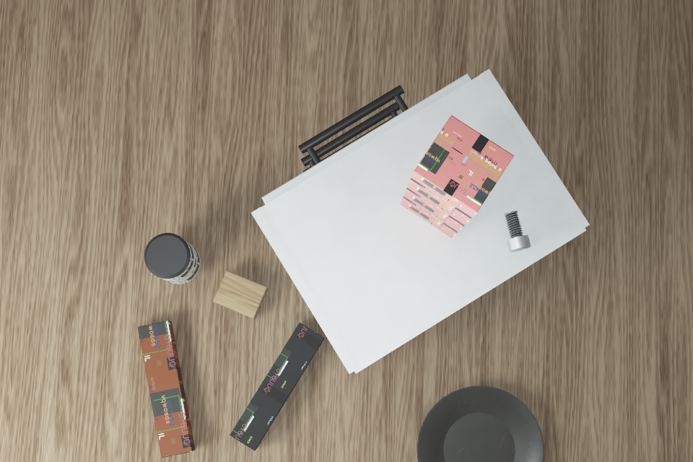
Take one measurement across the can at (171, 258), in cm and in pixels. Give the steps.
Actual size ≈ 6.3 cm
Edges: (159, 277), (184, 240)
Size in the image = √((184 − 159)² + (277 − 240)²) = 45 px
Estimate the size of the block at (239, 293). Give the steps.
Actual size ≈ 6.9 cm
Edges: (219, 285), (261, 303)
Size in the image = √((261 − 219)² + (303 − 285)²) = 46 px
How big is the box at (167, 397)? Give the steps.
Actual size ≈ 19.6 cm
Edges: (154, 323), (178, 454)
Size in the image = √((178 − 154)² + (454 − 323)²) = 133 px
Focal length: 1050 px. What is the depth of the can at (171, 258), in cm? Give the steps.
Distance from the camera = focal length × actual size ÷ size in the image = 1050 × 6.3 ÷ 45 = 147.0 cm
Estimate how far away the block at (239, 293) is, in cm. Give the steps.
Distance from the camera = focal length × actual size ÷ size in the image = 1050 × 6.9 ÷ 46 = 157.5 cm
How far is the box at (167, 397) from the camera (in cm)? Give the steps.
Distance from the camera = focal length × actual size ÷ size in the image = 1050 × 19.6 ÷ 133 = 154.7 cm
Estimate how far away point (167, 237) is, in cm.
149.4
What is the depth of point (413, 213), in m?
1.18
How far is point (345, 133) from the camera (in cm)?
132.4
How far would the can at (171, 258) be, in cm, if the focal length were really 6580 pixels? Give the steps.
Distance from the camera = focal length × actual size ÷ size in the image = 6580 × 6.3 ÷ 45 = 921.2 cm
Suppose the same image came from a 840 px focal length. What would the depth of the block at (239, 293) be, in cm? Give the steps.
Distance from the camera = focal length × actual size ÷ size in the image = 840 × 6.9 ÷ 46 = 126.0 cm
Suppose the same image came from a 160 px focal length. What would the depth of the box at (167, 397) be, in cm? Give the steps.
Distance from the camera = focal length × actual size ÷ size in the image = 160 × 19.6 ÷ 133 = 23.6 cm
